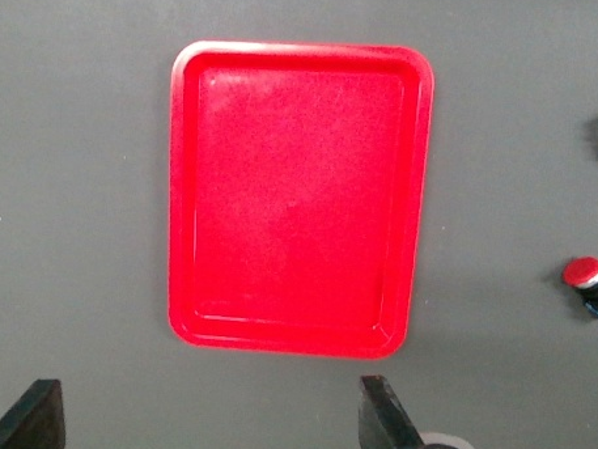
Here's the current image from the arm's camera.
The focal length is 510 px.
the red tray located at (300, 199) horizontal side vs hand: Right.
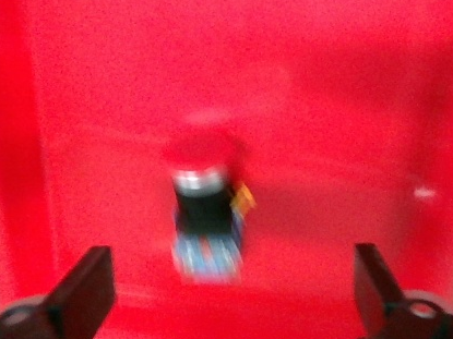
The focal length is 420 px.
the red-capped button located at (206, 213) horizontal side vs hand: Left.
